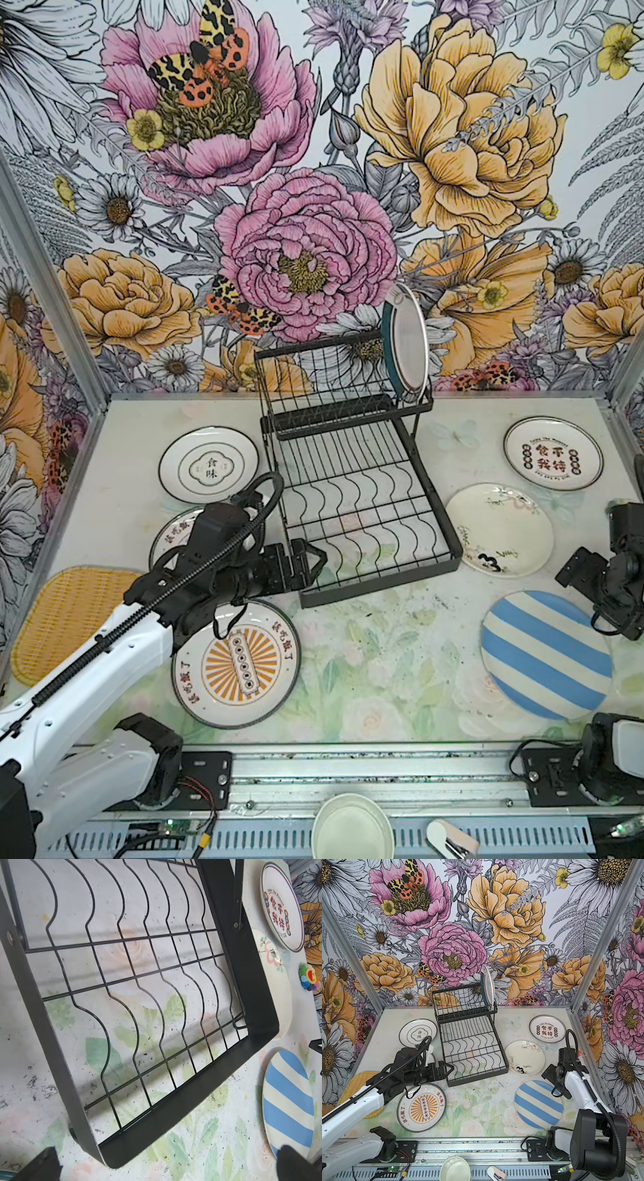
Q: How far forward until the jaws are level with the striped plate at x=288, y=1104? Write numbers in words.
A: Twenty-seven centimetres.
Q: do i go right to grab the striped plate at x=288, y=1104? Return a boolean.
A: True
